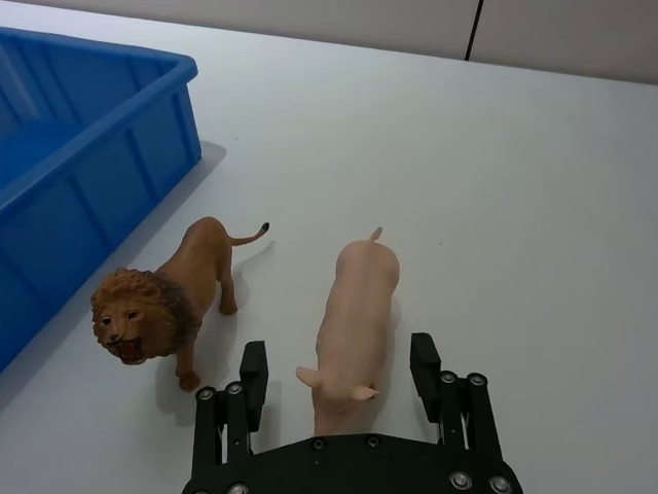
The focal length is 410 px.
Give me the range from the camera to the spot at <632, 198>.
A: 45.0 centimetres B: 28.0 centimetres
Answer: B
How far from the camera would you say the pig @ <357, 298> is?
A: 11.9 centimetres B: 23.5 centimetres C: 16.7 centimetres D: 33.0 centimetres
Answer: C
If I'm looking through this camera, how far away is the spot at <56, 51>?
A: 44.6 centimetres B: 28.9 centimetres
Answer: B
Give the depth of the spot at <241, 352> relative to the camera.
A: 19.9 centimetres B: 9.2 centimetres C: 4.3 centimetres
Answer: A
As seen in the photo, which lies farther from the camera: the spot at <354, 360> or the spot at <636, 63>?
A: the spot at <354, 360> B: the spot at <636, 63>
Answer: B
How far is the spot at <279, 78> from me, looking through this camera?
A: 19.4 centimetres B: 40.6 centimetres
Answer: B
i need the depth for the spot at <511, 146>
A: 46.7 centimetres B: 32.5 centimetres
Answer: B
